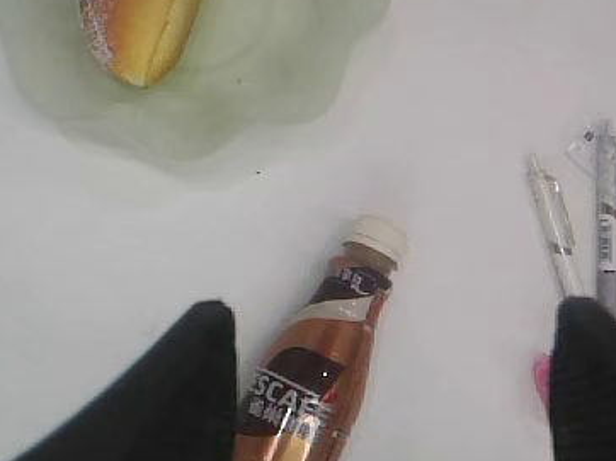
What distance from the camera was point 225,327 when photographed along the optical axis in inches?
4.42

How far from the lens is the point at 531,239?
49.6 cm

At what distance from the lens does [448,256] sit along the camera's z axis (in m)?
0.490

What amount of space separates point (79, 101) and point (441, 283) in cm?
22.3

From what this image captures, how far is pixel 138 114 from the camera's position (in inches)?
17.87

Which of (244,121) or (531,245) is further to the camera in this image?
(531,245)

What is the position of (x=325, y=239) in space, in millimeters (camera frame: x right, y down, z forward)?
(10, 5, 483)

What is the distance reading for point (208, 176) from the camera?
18.91 inches

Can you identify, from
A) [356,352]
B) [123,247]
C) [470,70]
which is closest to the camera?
[356,352]

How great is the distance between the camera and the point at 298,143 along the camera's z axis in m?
0.489

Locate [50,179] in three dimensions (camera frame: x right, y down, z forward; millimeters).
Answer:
(-140, -29, 471)

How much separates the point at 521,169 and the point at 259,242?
0.165 m

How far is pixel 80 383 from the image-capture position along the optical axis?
18.08 inches

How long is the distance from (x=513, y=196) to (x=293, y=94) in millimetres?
149

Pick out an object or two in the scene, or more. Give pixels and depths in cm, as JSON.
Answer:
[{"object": "coffee", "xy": [310, 387], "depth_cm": 41.8}]

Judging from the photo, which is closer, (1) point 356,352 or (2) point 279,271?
(1) point 356,352

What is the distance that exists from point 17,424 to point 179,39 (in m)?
0.213

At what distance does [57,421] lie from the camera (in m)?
0.456
